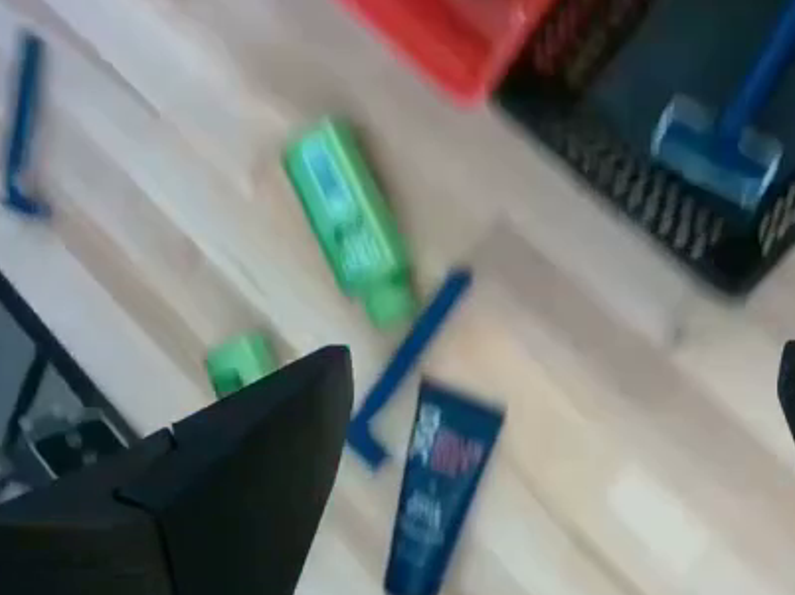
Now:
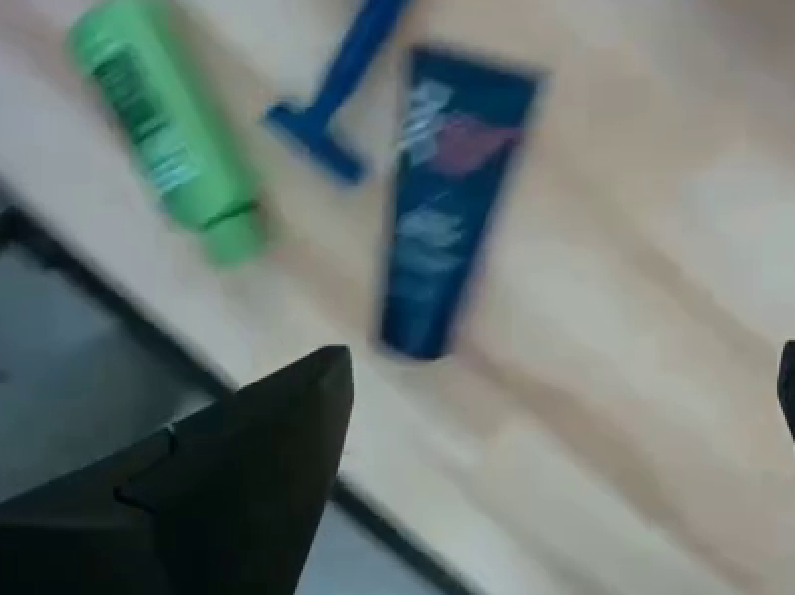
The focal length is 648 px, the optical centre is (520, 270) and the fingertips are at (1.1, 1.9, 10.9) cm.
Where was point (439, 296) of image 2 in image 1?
[430, 563]
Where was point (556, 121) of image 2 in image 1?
[517, 447]
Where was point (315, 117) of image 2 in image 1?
[359, 420]
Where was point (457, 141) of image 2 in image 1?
[446, 448]
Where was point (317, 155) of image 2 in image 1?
[354, 447]
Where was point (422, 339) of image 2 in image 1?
[417, 592]
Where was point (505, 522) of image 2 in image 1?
out of view
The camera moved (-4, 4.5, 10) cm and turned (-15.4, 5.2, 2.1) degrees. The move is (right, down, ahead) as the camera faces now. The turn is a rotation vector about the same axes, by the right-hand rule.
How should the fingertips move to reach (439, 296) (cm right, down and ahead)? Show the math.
Match in image 1: (430, 563)
Lens distortion: small
Corrected for the turn = (430, 563) rotated by (15.4, -5.2, -2.1) degrees = (386, 378)
Shift in y = 378 − 296 = 82 px
Pixels from centre = 378 − 270 = 108 px
Depth = (focal length × move down − pixels from centre × move ahead) ÷ shift = (648 × 4.5 − 108 × 10) ÷ 82 = (2916 − 1080) ÷ 82 = 1836 ÷ 82 = 22.4 cm
Right of the camera = (x − centre x) × depth ÷ focal length = (439 − 520) × 22.4 ÷ 648 = -2.8 cm
Down from the camera = (y − centre y) × depth ÷ focal length = (296 − 270) × 22.4 ÷ 648 = 0.9 cm
Offset = (right, down, depth) − fingertips = (-2.8, 0.9, 22.4) − (1.1, 1.9, 10.9) = (-3.9, -1.0, 11.5) cm
Would the fingertips close on that exact spot? no
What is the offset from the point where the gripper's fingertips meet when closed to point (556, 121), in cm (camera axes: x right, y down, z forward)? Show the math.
Match in image 1: (517, 447)
Lens distortion: small
Corrected for the turn = (517, 447) rotated by (15.4, -5.2, -2.1) degrees = (462, 270)
Shift in y = 270 − 121 = 149 px
Pixels from centre = 270 − 270 = 0 px
Depth = (focal length × move down − pixels from centre × move ahead) ÷ shift = (648 × 4.5 − 0 × 10) ÷ 149 = (2916 − 0) ÷ 149 = 2916 ÷ 149 = 19.6 cm
Right of the camera = (x − centre x) × depth ÷ focal length = (556 − 520) × 19.6 ÷ 648 = 1.1 cm
Down from the camera = (y − centre y) × depth ÷ focal length = (121 − 270) × 19.6 ÷ 648 = -4.5 cm
Offset = (right, down, depth) − fingertips = (1.1, -4.5, 19.6) − (1.1, 1.9, 10.9) = (0.0, -6.4, 8.7) cm
Would the fingertips close on that exact spot? no
